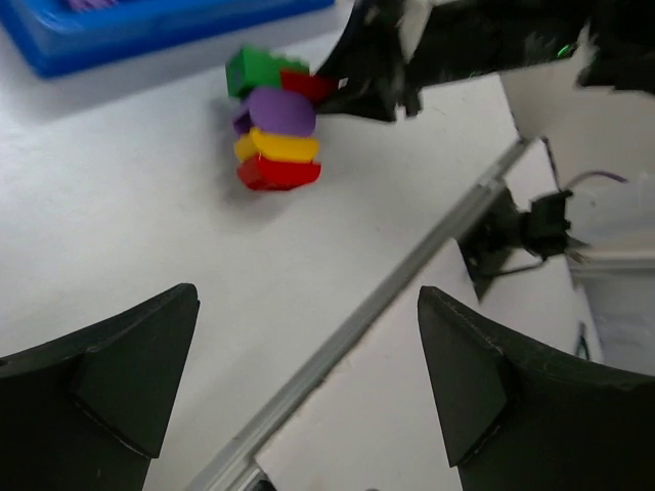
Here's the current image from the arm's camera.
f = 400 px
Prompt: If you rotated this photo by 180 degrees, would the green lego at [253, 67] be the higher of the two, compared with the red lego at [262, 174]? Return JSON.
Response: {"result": "no"}

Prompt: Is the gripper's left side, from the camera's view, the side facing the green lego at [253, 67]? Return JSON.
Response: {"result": "yes"}

